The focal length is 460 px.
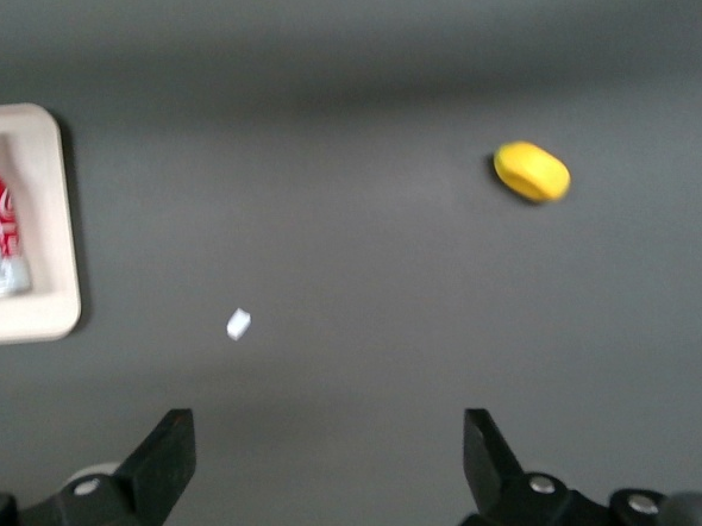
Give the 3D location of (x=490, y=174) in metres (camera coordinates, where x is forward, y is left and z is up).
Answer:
(0.541, -0.165, 0.105)

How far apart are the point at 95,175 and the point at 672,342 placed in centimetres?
72.3

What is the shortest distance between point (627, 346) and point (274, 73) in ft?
1.76

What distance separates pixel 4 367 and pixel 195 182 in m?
0.32

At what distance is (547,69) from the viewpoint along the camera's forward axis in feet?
1.75

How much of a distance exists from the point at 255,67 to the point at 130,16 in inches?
6.22

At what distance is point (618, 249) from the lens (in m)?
0.54

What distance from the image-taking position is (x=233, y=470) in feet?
1.83

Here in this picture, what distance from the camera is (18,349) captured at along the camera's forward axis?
551mm

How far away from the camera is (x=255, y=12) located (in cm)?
53.2

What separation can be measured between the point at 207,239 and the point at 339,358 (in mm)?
213

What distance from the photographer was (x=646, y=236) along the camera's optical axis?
0.54 m

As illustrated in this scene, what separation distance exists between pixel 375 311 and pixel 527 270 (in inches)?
7.43

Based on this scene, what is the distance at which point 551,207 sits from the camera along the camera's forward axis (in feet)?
1.78

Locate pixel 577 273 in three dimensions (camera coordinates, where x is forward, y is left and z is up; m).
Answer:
(0.547, -0.272, -0.012)

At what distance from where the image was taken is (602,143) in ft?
1.76

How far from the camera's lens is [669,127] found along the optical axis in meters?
0.54

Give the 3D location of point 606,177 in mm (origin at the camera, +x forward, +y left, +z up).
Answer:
(539, -303, 101)
